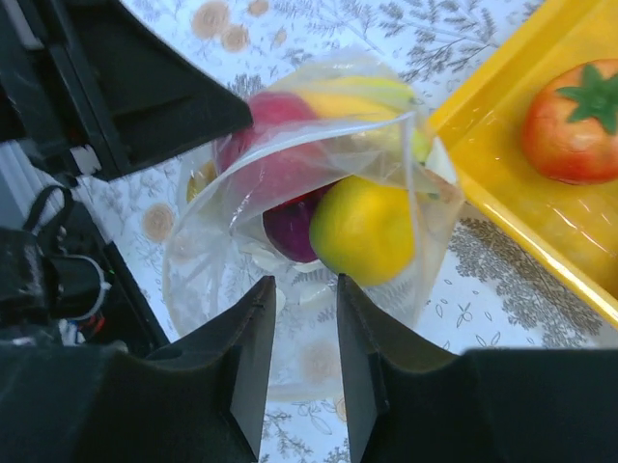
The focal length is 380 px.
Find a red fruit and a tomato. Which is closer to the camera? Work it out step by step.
Red fruit: at (280, 177), depth ≈ 18.4 cm
Tomato: at (570, 137), depth ≈ 22.5 cm
Compare the depths: 18.4 < 22.5
Closer to the camera: red fruit
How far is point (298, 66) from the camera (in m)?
0.359
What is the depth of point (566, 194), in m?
0.278
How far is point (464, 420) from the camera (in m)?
0.036
